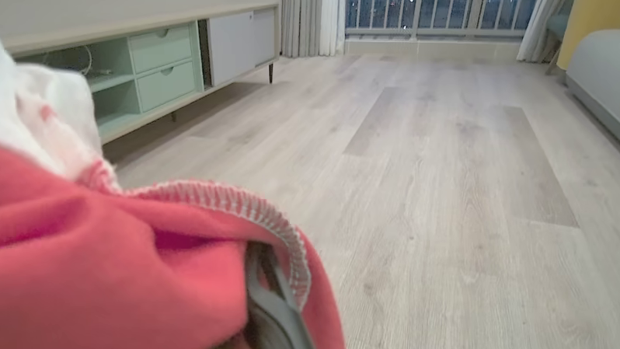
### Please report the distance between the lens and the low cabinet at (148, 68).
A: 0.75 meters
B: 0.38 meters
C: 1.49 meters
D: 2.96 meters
C

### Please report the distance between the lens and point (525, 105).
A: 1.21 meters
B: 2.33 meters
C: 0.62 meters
B

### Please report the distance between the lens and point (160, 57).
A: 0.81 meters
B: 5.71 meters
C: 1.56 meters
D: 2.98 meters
C

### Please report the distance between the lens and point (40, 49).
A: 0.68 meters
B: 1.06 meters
B

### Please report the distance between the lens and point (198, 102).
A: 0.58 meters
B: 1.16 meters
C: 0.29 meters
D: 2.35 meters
D

